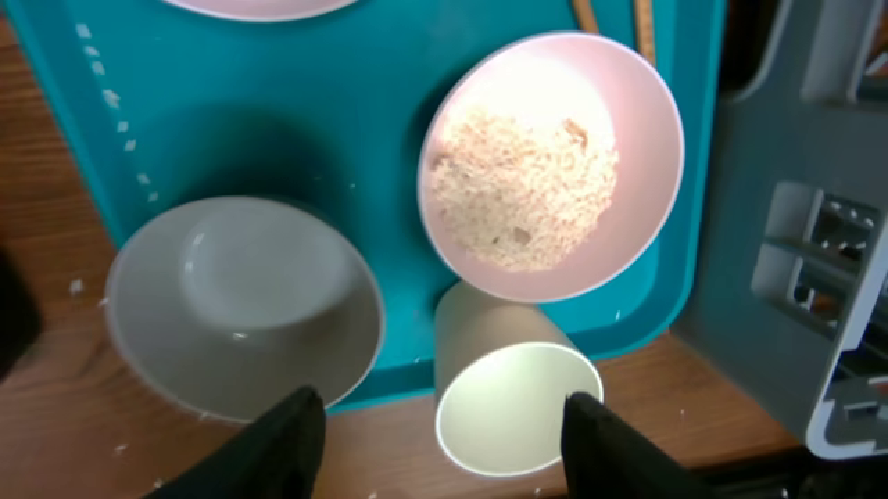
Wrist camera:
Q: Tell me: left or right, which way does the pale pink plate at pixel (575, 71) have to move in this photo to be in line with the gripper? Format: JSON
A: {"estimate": "left"}
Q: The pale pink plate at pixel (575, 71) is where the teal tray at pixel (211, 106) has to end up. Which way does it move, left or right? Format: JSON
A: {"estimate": "right"}
